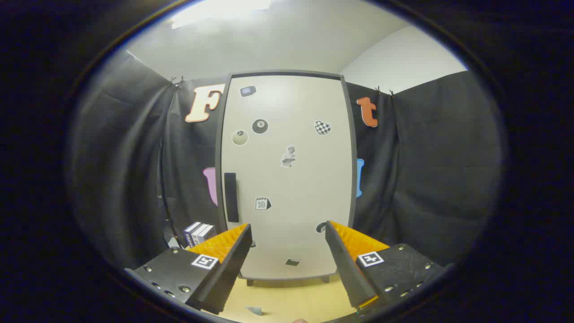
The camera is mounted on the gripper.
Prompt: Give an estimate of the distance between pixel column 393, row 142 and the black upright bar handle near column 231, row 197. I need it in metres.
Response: Measured in 3D, the distance from pixel column 393, row 142 to the black upright bar handle near column 231, row 197 is 1.159 metres.

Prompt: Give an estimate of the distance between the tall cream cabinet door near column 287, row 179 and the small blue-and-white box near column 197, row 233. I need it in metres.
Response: Measured in 3D, the distance from the tall cream cabinet door near column 287, row 179 to the small blue-and-white box near column 197, row 233 is 0.539 metres.

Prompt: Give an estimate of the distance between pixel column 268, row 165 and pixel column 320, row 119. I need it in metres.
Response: Measured in 3D, the distance from pixel column 268, row 165 to pixel column 320, row 119 is 0.194 metres.

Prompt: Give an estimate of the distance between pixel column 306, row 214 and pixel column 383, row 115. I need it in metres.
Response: Measured in 3D, the distance from pixel column 306, row 214 to pixel column 383, row 115 is 1.078 metres.

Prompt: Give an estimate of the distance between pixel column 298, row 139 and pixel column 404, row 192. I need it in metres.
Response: Measured in 3D, the distance from pixel column 298, row 139 to pixel column 404, row 192 is 1.043 metres.

